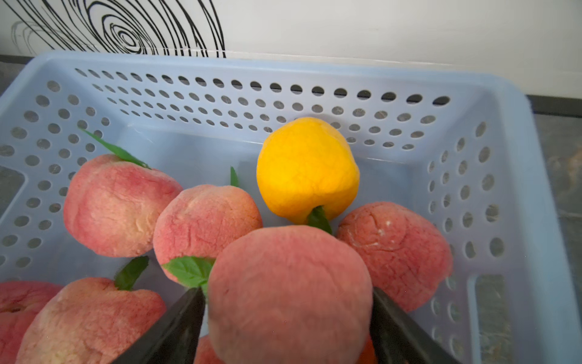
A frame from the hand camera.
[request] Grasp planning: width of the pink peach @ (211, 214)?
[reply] I'd put it at 62 mm.
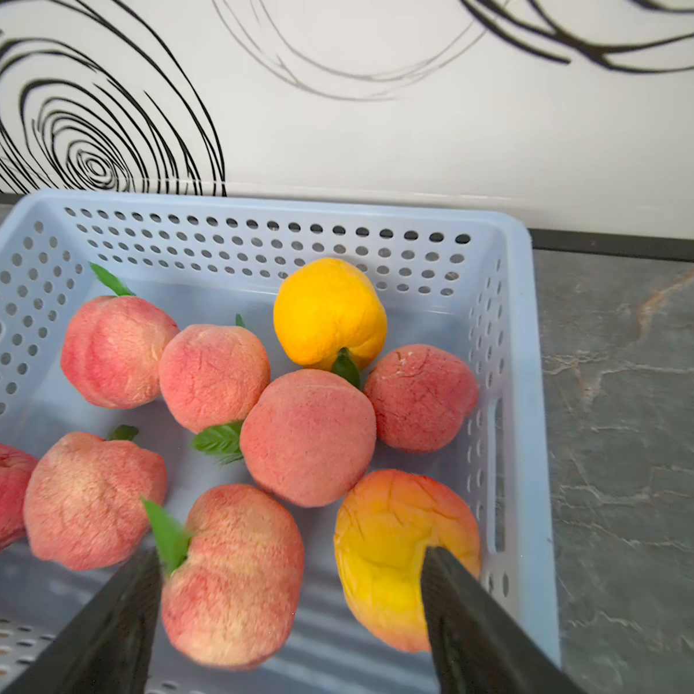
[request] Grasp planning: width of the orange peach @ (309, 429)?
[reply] I'd put it at 63 mm.
